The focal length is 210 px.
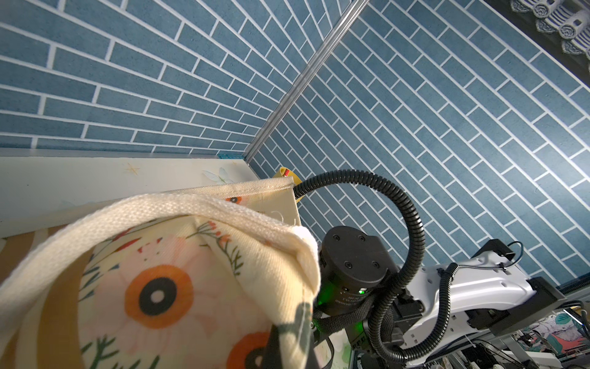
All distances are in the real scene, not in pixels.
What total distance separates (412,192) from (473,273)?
1.491ft

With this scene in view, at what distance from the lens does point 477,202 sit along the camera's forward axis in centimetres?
64.3

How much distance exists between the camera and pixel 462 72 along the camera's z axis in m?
0.610

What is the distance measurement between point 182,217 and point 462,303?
1.206ft

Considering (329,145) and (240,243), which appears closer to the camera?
(240,243)

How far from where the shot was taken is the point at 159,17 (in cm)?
34.6

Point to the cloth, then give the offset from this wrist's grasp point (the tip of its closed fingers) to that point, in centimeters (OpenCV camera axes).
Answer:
[178, 271], offset (-4.9, -2.0, -0.3)

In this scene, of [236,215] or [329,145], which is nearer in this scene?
[236,215]

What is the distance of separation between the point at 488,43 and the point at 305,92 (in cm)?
53.8

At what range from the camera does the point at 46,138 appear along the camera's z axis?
0.365m

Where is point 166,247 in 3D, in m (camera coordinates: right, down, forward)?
(-0.057, 0.022, 0.096)

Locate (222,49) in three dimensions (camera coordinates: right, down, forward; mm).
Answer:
(-151, -315, 468)

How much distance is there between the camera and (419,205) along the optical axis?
705mm

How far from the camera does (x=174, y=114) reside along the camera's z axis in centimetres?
51.1

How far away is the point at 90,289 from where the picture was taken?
0.087m

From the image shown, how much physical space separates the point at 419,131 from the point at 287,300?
2.536 feet

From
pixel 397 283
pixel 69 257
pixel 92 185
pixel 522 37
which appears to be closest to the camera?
pixel 69 257

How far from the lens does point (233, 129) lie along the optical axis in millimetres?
725
